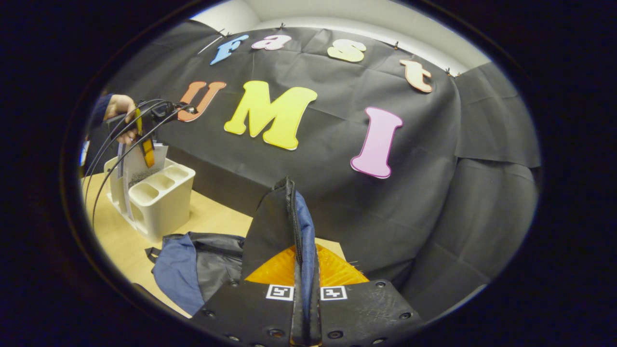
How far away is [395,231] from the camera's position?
0.610 metres

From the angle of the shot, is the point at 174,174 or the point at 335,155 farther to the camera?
the point at 335,155

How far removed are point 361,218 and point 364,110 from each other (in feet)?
1.713

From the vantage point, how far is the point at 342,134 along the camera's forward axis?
0.587 metres

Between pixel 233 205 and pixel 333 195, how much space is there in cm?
45.6

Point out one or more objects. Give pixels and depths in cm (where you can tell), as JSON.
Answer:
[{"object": "bookshelf", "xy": [164, 197]}, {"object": "bag", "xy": [193, 265], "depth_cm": 25.4}]

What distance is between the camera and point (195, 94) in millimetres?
575

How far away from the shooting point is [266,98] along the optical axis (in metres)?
0.600

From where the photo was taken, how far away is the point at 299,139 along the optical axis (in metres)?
0.612

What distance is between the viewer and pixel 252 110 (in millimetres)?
613

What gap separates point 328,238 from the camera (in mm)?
672

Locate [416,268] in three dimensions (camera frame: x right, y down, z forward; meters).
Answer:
(0.549, 0.437, 0.513)

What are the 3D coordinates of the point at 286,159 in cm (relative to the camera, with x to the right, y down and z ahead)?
(-6.5, -13.3, 62.6)

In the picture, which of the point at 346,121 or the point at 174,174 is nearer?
the point at 174,174

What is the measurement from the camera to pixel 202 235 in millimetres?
332

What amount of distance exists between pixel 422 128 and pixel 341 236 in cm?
69.0

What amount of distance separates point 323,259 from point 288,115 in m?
0.645

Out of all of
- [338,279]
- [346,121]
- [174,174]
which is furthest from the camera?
[346,121]
